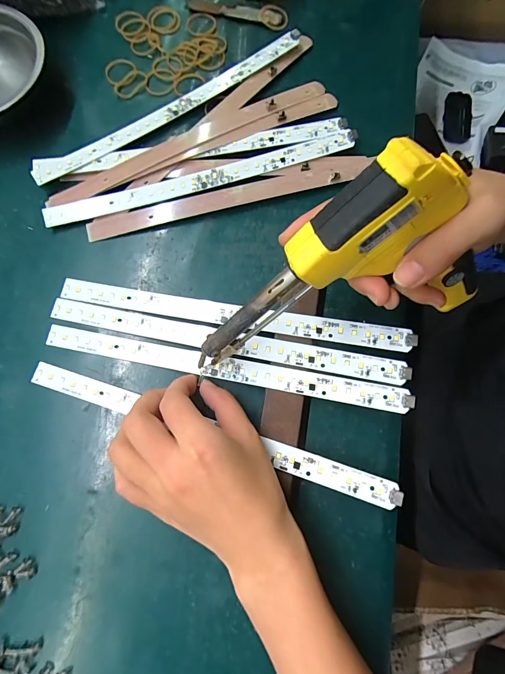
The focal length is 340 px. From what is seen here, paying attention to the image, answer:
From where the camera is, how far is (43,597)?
250 mm

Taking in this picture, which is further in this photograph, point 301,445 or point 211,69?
point 211,69

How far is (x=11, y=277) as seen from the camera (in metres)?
0.295

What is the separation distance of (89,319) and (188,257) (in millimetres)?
99

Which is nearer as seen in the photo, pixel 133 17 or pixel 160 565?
pixel 160 565

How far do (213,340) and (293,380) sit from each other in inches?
2.78

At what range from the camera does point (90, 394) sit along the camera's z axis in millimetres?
273

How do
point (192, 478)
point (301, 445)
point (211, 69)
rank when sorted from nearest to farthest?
1. point (192, 478)
2. point (301, 445)
3. point (211, 69)

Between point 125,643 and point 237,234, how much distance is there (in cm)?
31.6

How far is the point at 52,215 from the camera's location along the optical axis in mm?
297

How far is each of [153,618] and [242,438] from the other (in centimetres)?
14.5

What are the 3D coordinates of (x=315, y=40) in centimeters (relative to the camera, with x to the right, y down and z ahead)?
(6.7, -31.6, 35.2)

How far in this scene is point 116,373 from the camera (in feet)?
0.918

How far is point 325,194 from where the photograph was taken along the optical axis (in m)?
0.305

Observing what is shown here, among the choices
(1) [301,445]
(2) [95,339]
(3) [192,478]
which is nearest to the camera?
(3) [192,478]

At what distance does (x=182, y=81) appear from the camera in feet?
1.114

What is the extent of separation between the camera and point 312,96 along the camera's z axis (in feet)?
1.069

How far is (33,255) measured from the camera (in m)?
0.300

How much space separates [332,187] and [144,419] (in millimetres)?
249

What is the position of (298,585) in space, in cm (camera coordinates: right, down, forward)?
(2.6, 14.0, 20.0)

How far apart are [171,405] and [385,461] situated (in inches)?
6.53

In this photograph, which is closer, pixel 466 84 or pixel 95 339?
pixel 95 339

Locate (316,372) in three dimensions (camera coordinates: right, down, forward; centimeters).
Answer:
(4.8, 2.6, 25.6)
